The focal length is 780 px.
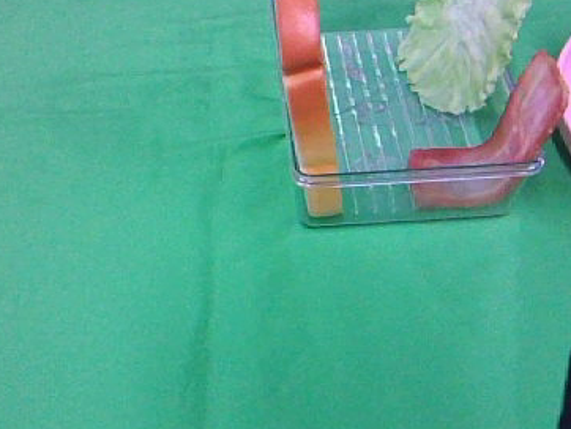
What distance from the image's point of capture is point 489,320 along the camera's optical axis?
0.412m

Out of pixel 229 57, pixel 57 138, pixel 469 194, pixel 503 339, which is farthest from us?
pixel 229 57

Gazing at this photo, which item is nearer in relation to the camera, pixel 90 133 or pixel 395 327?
pixel 395 327

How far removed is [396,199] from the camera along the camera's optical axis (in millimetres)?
436

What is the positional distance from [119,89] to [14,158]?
8.4 cm

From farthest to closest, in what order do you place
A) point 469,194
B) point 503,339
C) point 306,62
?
point 469,194
point 503,339
point 306,62

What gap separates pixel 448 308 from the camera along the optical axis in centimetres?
41.6

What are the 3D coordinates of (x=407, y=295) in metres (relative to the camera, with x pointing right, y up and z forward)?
(0.065, -0.043, 0.421)

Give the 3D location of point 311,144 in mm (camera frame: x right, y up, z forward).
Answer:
(13, 36, 397)

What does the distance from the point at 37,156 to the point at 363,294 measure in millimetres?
218

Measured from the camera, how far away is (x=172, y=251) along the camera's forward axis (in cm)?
43.4

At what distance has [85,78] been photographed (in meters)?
0.520

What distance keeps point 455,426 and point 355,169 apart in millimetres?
165

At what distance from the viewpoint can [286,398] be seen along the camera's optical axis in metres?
0.382

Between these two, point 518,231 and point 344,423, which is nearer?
point 344,423

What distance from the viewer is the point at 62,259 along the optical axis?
0.430m

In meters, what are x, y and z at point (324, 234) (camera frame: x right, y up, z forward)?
(0.022, -0.011, 0.444)

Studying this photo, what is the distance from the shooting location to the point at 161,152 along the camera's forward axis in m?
0.481

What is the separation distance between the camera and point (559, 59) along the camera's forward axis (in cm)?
49.3

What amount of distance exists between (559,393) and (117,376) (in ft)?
0.710

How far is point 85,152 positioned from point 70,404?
167 millimetres

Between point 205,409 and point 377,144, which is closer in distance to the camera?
point 205,409

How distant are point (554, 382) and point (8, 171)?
328 mm
